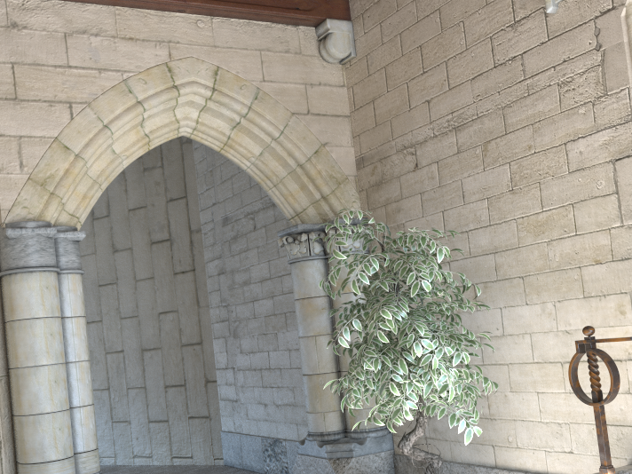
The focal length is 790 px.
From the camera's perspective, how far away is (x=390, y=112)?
4610mm

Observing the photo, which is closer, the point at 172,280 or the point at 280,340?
the point at 280,340

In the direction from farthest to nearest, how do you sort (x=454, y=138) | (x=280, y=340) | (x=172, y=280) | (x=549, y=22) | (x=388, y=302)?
(x=172, y=280), (x=280, y=340), (x=454, y=138), (x=549, y=22), (x=388, y=302)

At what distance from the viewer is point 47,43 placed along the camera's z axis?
13.3ft

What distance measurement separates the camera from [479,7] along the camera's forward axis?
397 cm

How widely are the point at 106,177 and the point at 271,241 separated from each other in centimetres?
188

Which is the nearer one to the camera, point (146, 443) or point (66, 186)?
point (66, 186)

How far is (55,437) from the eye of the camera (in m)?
3.69

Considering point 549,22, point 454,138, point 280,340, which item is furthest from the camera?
point 280,340

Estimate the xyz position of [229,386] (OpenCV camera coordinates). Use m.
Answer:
(-0.74, 1.29, 6.68)

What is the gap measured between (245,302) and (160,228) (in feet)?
4.78

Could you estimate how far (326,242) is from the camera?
480 centimetres

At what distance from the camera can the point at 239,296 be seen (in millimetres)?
6438

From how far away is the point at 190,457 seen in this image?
7.02m

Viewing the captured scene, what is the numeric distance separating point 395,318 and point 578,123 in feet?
3.75

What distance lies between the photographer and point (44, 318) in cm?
377

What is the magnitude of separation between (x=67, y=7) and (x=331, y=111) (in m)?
1.65

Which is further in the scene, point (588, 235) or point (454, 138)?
point (454, 138)

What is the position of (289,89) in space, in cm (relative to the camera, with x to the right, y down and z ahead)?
(-16, -88, 477)

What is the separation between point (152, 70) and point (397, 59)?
54.0 inches

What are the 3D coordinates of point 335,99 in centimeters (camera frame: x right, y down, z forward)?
(11, -84, 493)

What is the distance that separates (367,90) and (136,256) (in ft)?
11.6

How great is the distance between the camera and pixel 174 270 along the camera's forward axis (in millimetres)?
7212
